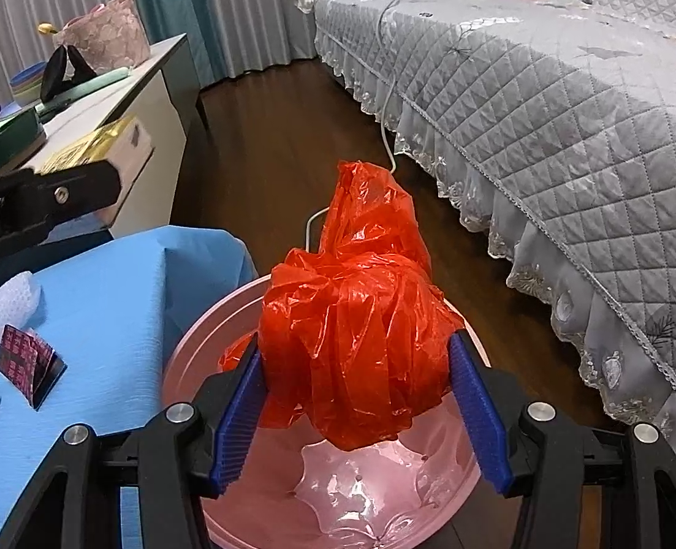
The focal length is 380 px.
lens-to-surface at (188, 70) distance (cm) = 106.4
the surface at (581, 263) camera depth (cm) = 38.1
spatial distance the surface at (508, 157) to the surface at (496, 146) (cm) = 3.1
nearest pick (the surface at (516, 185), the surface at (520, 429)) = surface at (520, 429)
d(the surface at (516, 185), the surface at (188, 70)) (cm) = 111.3
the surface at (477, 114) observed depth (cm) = 50.3
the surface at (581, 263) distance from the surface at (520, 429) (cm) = 40.1
